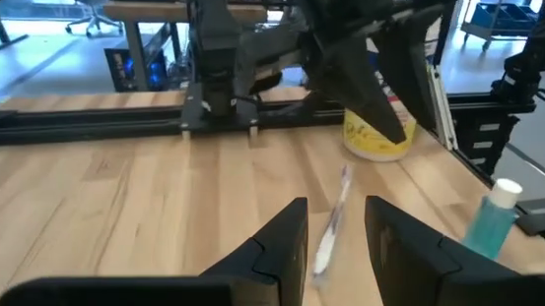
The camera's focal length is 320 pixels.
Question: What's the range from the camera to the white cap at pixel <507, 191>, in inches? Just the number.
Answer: 11.6

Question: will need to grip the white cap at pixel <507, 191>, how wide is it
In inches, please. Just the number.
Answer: 0.9

